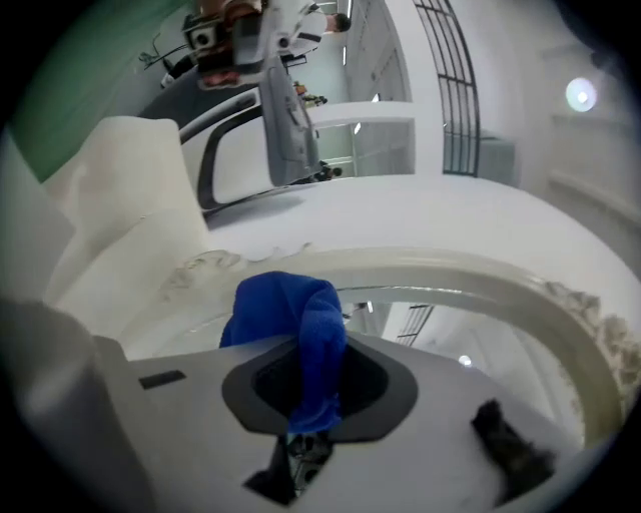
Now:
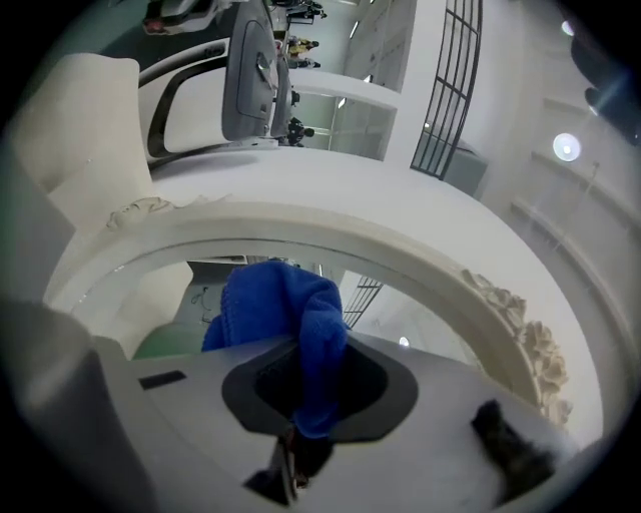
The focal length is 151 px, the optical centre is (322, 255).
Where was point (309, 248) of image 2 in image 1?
[409, 292]
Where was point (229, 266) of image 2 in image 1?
hidden
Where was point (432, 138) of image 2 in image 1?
[454, 137]
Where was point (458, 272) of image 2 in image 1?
[543, 288]
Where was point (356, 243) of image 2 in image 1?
[456, 281]
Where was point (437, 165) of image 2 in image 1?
[467, 163]
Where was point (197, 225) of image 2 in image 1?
hidden
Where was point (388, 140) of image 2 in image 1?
[413, 152]
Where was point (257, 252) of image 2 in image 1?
[354, 303]
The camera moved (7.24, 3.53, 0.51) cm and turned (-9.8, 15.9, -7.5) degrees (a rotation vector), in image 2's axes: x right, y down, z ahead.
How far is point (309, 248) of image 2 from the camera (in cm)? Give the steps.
Same point in image 1: (409, 292)
Lens distortion: too large to triangulate
Estimated depth ≈ 20.6 cm
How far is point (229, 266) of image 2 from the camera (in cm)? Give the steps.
Same point in image 1: hidden, so can't triangulate
Estimated depth ≈ 77.3 cm
